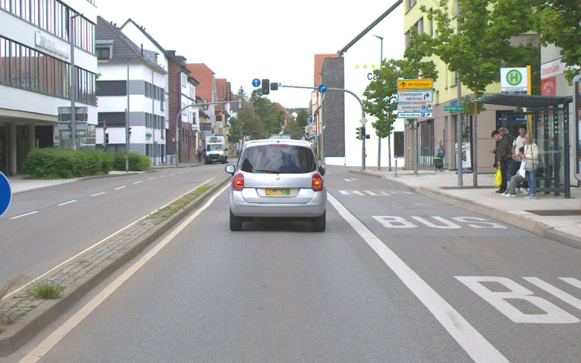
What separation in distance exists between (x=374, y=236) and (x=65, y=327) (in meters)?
11.5

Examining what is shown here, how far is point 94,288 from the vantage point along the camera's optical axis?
42.8ft

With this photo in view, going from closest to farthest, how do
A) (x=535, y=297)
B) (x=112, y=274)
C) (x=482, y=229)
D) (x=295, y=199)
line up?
(x=535, y=297), (x=112, y=274), (x=295, y=199), (x=482, y=229)

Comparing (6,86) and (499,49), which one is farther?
(6,86)

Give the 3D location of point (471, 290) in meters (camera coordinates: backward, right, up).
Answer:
(-14.07, 1.89, -1.14)

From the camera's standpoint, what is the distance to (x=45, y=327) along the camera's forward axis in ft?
34.0

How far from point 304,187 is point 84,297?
9.92 metres

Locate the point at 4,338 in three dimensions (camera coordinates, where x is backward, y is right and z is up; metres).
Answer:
(-9.62, -2.04, -1.11)

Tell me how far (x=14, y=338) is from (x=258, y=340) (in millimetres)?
1945

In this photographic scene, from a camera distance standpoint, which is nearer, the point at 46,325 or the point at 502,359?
the point at 502,359

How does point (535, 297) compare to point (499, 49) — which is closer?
point (535, 297)

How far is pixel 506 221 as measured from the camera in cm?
2635

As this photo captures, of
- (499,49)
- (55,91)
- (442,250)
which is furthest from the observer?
(55,91)

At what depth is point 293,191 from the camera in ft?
71.9

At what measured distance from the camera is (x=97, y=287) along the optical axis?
13.3m

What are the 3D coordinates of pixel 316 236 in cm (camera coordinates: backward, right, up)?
(-2158, 42, -88)

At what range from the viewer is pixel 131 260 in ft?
52.6

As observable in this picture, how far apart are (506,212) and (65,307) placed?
1733 cm

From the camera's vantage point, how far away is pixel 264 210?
22.0 m

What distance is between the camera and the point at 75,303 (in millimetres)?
11796

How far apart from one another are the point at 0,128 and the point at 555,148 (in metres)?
37.4

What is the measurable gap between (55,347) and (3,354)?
583 millimetres

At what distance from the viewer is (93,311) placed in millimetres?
11933
